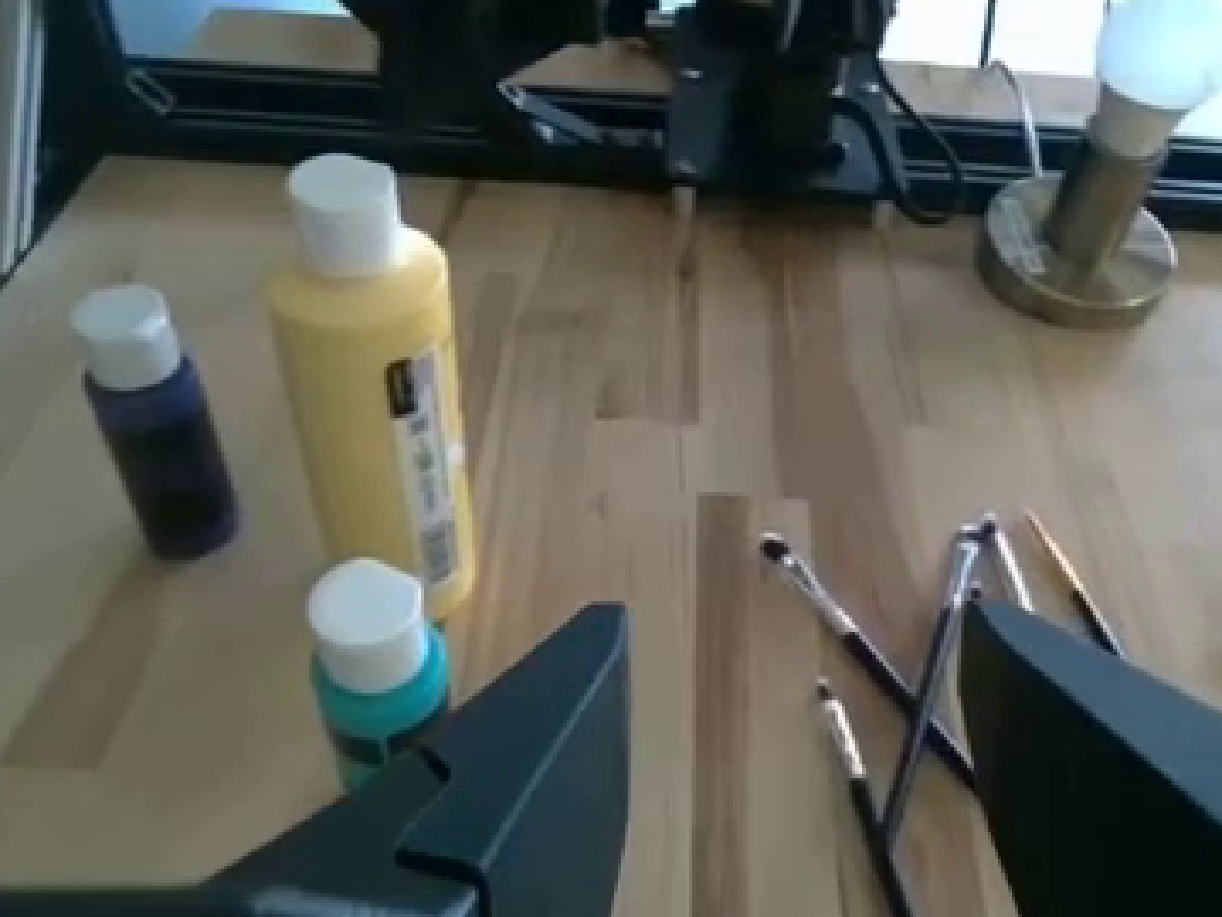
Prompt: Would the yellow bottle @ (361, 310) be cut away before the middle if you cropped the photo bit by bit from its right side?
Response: No.

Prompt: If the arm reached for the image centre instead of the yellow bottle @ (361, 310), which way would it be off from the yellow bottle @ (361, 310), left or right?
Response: Right.

